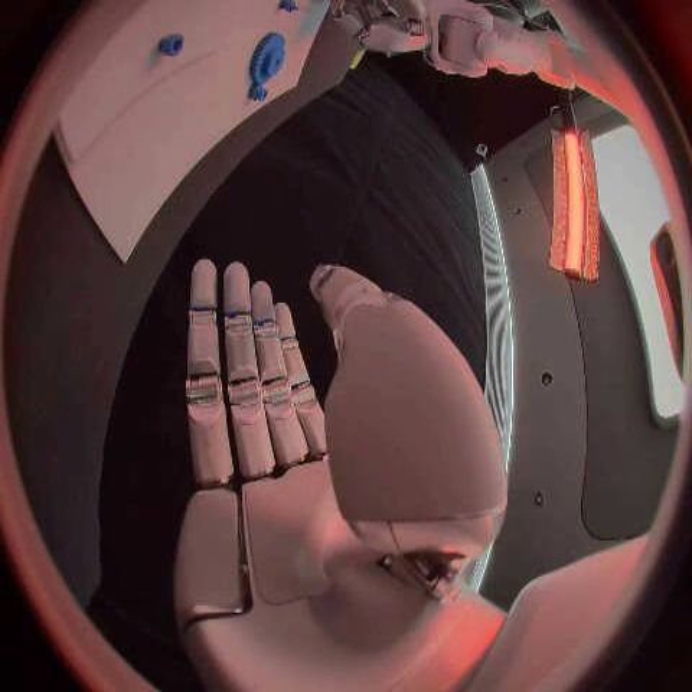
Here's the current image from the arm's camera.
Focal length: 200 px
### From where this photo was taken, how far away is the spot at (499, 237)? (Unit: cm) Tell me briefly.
From where the picture was taken, the spot at (499, 237) is about 150 centimeters away.

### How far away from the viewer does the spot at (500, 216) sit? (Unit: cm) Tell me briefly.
Along the camera's viewing axis, the spot at (500, 216) is 152 centimeters out.

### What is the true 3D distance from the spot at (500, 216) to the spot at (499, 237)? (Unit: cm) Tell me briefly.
Straight-line distance, the spot at (500, 216) to the spot at (499, 237): 24 centimeters.

